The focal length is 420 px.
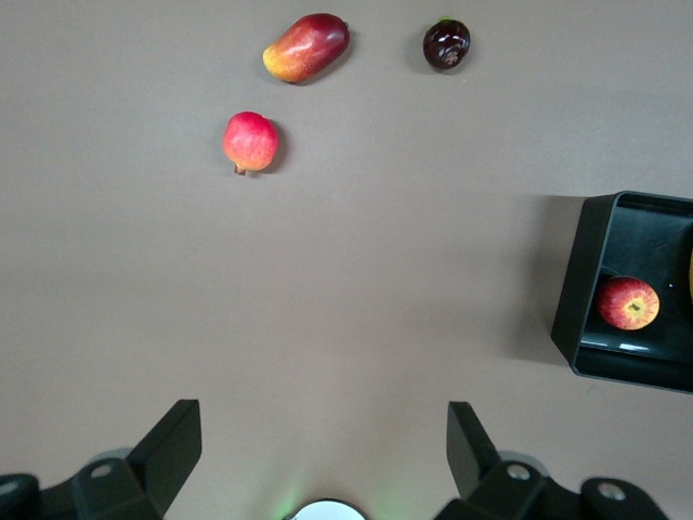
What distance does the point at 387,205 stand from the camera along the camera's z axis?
628 mm

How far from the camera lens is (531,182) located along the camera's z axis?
0.604 m

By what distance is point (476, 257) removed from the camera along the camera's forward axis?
2.068 ft

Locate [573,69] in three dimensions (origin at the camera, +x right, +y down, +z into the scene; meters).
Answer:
(0.307, -0.267, 0.571)

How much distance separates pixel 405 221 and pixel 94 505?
570 millimetres

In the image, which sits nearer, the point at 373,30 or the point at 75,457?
the point at 373,30

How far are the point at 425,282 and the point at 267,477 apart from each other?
442 mm

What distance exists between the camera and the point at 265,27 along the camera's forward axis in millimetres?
598

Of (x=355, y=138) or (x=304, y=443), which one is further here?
(x=304, y=443)

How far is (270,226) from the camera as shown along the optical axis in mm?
651

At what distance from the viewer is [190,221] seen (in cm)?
66.1

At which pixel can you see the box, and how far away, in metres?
(582, 284), 0.556 metres

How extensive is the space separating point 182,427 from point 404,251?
52.6 centimetres

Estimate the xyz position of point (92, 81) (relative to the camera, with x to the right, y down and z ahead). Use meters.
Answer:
(-0.393, -0.279, 0.635)

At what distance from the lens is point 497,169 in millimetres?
605

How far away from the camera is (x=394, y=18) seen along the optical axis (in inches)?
22.86

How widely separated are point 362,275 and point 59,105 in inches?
21.29

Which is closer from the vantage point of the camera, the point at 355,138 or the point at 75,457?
the point at 355,138

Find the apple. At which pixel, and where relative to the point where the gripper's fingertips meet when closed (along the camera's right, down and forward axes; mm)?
[628, 303], offset (384, -10, 394)
